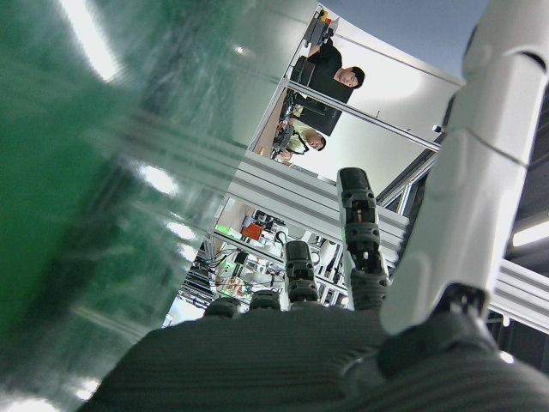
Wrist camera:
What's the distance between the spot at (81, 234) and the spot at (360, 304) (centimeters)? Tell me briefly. Somewhere around 12.7 centimeters.
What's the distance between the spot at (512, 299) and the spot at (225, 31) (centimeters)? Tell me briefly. Somewhere around 50.1 centimeters.
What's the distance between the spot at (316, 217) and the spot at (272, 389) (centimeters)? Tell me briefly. Somewhere around 42.3 centimeters.
